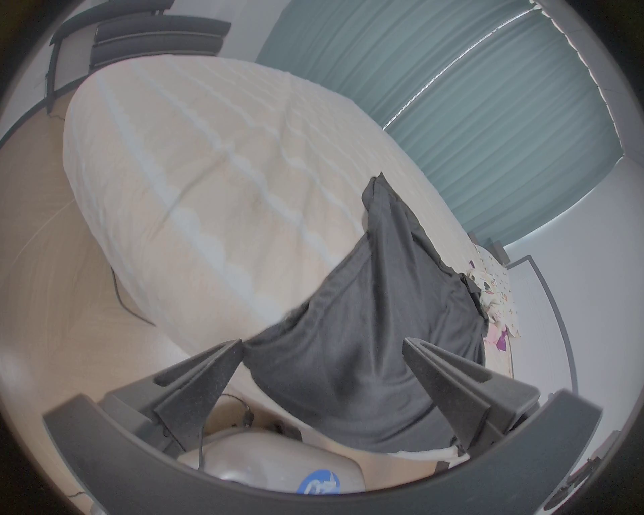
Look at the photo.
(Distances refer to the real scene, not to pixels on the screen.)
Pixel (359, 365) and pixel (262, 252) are 116 millimeters apart.
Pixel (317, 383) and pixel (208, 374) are 73 millimeters apart.
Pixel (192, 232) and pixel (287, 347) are 100 millimeters apart.
